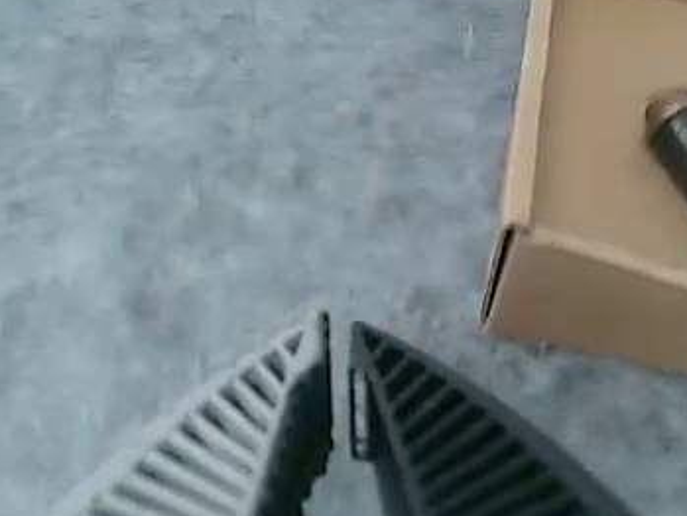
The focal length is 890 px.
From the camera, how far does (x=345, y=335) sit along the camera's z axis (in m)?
0.212

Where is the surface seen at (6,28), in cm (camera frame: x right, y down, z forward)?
(-10.0, -6.9, 27.1)

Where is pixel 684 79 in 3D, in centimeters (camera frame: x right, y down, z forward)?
(10.6, -5.5, 26.6)

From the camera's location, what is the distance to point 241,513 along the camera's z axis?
9.0 cm

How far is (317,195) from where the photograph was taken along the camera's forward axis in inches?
9.35

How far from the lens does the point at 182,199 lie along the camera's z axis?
23.5cm

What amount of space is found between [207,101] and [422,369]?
0.160 meters

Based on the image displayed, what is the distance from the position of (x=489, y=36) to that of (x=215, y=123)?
0.304 ft

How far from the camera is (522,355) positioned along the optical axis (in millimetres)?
210

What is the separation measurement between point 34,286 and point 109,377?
0.104 ft

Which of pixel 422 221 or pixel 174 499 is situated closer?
pixel 174 499

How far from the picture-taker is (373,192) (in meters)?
0.238

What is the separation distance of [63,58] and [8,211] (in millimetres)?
57

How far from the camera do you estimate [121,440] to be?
0.645ft

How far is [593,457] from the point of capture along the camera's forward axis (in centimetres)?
19.6

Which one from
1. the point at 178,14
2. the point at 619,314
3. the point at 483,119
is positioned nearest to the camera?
the point at 619,314

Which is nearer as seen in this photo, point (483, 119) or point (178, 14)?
point (483, 119)

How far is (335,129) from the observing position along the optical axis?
0.252 m

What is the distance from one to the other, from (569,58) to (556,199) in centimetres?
5.9

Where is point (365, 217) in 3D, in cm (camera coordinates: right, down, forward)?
(0.6, -1.1, 23.4)

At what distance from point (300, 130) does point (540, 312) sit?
9.1 cm

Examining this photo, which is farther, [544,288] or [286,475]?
[544,288]

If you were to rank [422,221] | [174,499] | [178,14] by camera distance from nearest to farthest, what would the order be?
[174,499]
[422,221]
[178,14]
